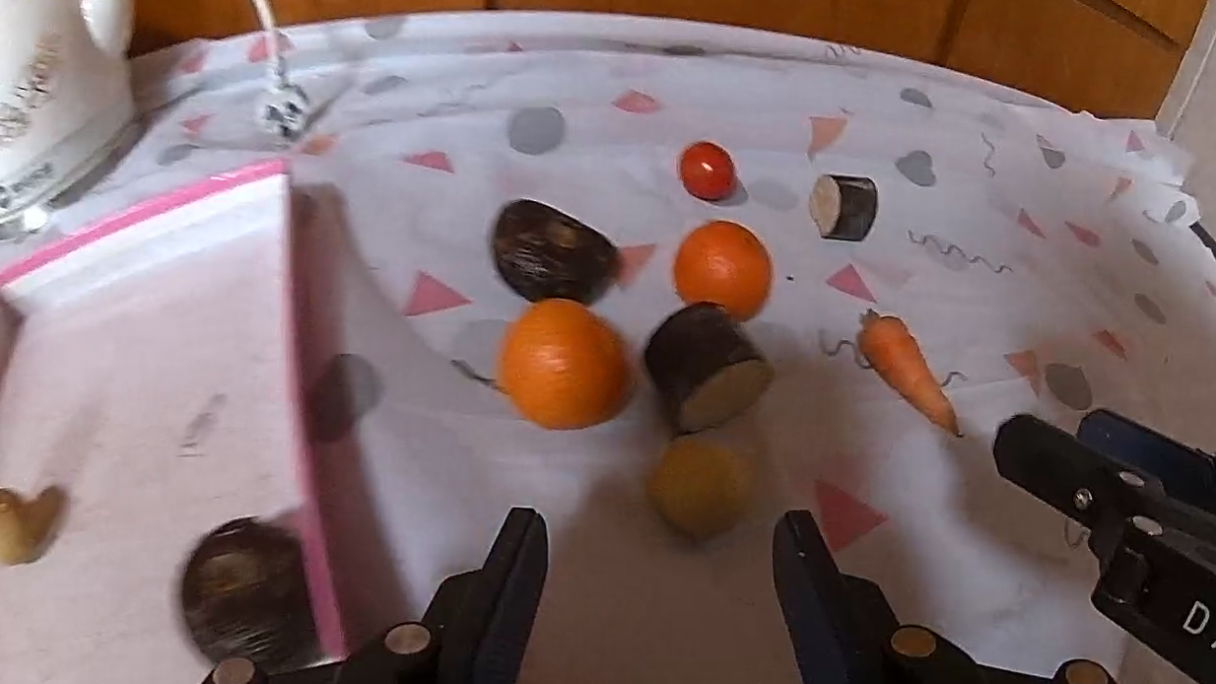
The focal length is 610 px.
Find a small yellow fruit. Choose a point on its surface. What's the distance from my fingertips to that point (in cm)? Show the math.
Where the fingertips would meet: pixel (654, 520), depth ≈ 13.1 cm
Small yellow fruit: pixel (698, 487), depth ≈ 16.5 cm
Ahead = object depth − fingertip depth = 16.5 − 13.1 = 3.4 cm
Right of the fingertips ≈ 1.2 cm
Down from the fingertips ≈ 0.0 cm
Distance = √(ahead² + right² + down²) = √(3.4² + 1.2² + 0.0²) = 3.6 cm
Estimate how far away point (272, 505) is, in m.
0.149
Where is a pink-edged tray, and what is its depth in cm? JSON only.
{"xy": [167, 384], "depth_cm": 16.8}
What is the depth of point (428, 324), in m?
0.213
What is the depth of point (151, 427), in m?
0.156
